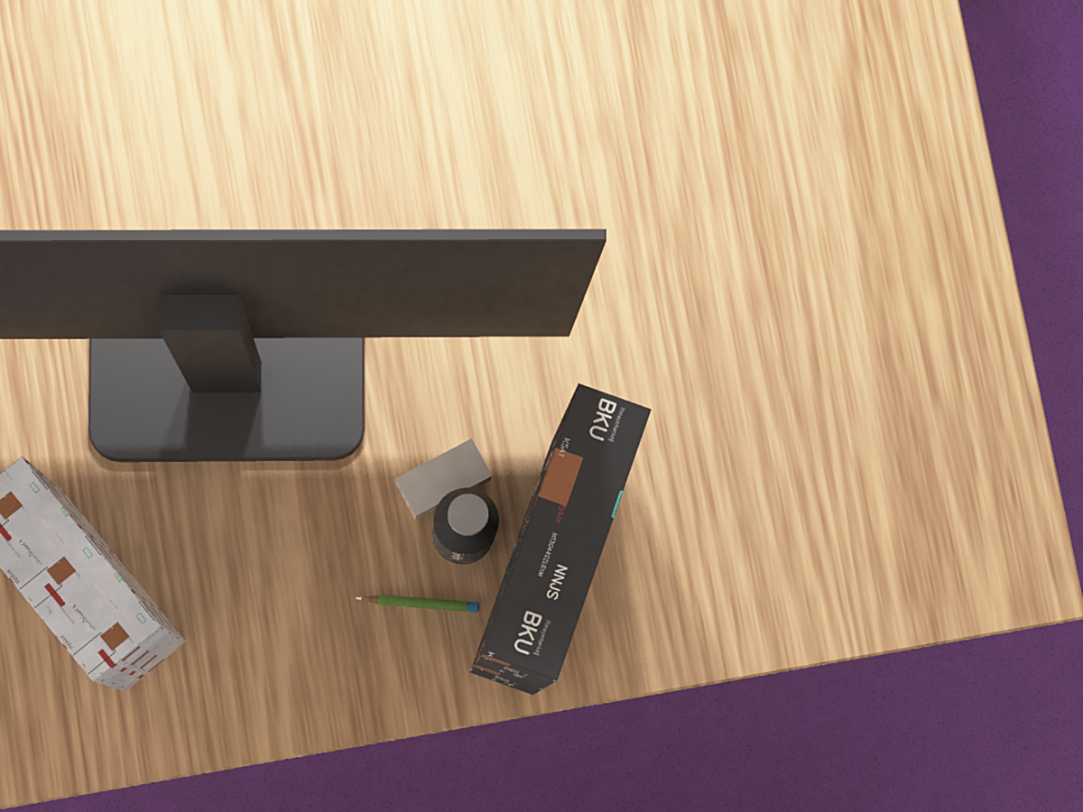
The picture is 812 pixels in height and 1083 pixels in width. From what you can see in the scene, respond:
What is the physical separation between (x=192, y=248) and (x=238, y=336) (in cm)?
16.7

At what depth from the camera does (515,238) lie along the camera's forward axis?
4.891 feet

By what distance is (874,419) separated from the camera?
1934 mm

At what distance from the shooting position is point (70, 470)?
1.889m

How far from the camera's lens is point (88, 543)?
1.679m

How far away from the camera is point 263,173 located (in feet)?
6.350

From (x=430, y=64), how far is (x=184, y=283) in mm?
434

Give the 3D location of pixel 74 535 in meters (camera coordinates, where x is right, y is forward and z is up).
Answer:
(-0.332, 1.679, -0.092)

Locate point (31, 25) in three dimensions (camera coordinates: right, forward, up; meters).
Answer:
(-0.419, 1.943, 0.312)

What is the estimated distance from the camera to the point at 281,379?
6.234 feet

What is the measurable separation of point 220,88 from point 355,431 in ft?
1.008

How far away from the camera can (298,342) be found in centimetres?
190.6

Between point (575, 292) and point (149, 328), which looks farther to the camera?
point (149, 328)

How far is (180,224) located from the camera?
6.316 ft

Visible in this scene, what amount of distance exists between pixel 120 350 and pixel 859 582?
2.046ft

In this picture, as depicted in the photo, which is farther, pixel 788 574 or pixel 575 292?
pixel 788 574

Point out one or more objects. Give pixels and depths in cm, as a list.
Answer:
- bottle (465, 525): 175.6 cm
